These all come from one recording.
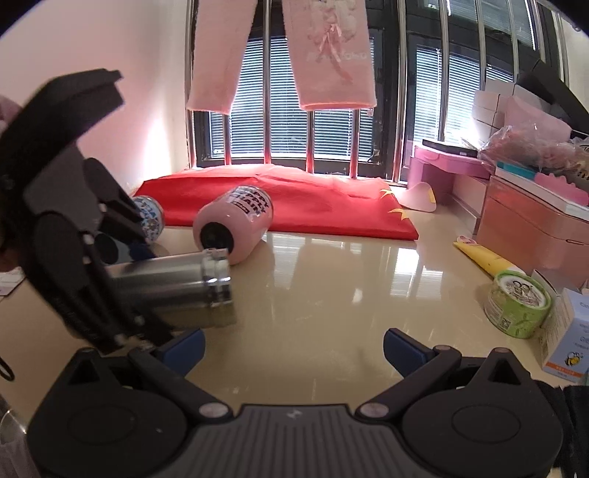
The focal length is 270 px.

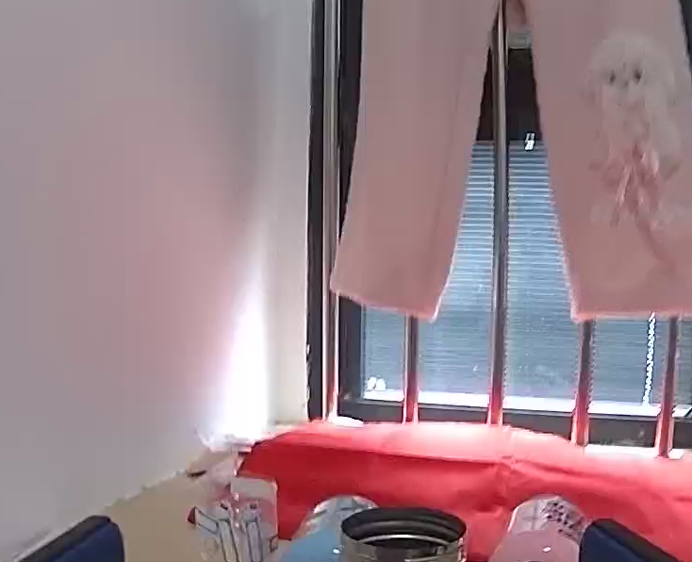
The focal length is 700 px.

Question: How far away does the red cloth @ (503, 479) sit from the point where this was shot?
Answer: 76.5cm.

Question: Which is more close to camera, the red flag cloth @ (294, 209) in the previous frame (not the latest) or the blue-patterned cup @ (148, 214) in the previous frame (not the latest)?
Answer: The blue-patterned cup.

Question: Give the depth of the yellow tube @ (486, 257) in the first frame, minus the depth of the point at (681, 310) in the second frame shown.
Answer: -50.9cm.

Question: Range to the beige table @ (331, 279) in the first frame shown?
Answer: 31.3cm.

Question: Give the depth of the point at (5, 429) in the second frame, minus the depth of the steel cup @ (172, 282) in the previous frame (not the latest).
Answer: 41.6cm.

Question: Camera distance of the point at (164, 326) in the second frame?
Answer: 88.7cm.

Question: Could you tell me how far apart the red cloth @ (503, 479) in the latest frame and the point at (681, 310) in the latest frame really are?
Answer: 32.8cm.

